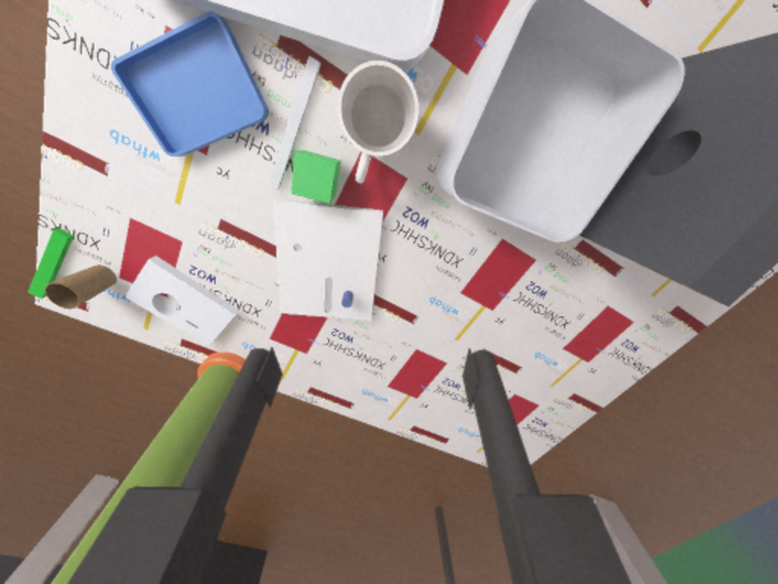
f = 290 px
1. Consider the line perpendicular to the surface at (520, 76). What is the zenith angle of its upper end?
0°.
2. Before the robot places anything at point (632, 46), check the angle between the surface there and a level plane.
90°.
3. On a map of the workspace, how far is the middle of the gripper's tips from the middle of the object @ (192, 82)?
0.24 m.
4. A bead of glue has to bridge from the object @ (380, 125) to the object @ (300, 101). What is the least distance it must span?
0.04 m.
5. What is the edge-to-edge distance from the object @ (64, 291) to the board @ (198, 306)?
0.02 m.
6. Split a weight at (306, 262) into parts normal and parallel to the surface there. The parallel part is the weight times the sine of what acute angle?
0°.
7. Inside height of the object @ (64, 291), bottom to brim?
0.06 m.
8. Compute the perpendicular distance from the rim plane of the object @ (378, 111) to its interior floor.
0.08 m.
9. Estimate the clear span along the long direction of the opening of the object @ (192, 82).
0.13 m.
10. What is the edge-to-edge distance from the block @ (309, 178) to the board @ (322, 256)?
0.01 m.
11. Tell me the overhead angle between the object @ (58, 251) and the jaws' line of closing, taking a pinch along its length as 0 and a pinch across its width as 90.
47°.
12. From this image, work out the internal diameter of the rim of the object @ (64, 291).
0.04 m.
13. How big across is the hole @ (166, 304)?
0.04 m.
